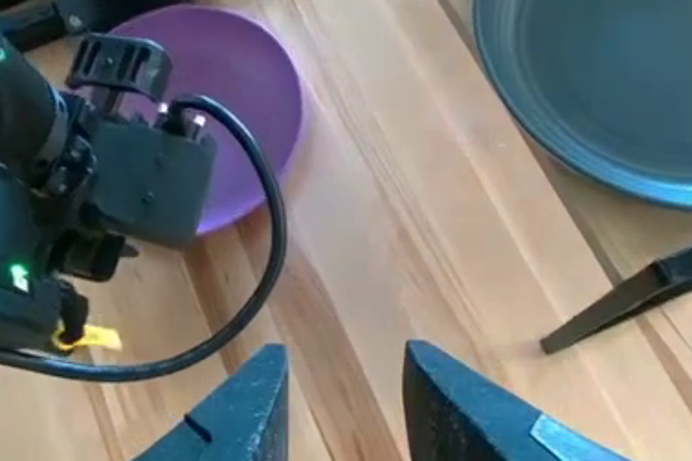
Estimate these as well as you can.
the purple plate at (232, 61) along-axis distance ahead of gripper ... 41.0 cm.
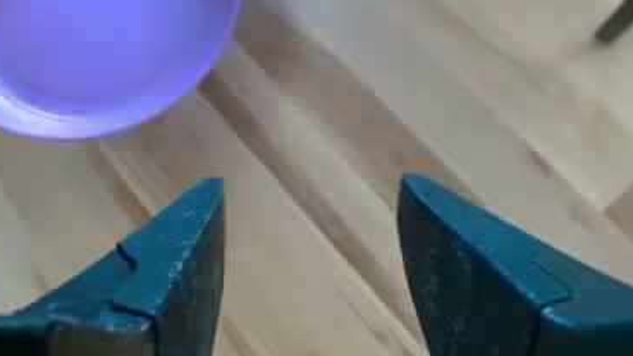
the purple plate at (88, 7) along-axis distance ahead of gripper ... 27.0 cm.
